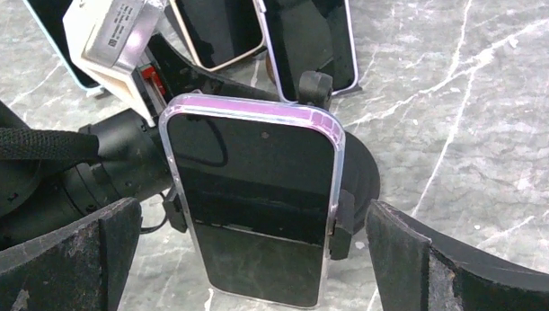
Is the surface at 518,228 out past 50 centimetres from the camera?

nope

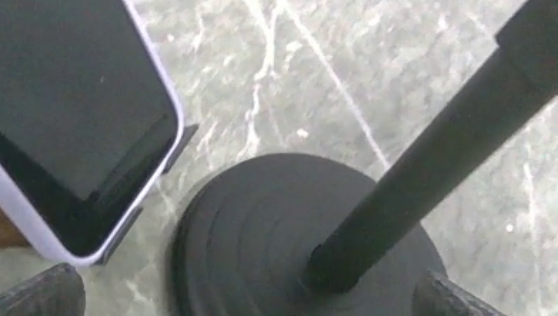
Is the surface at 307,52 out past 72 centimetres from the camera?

nope

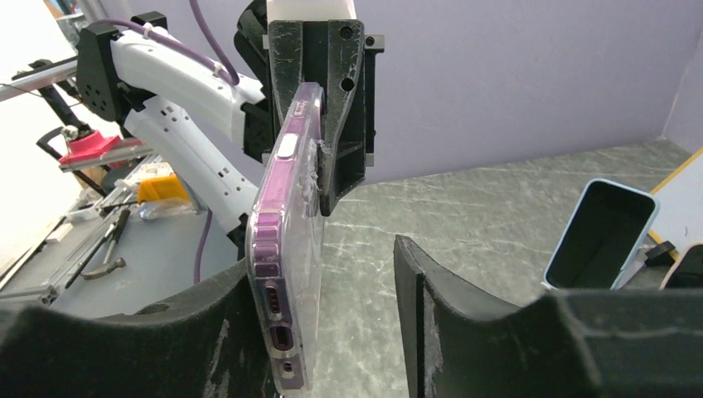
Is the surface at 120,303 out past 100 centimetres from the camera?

nope

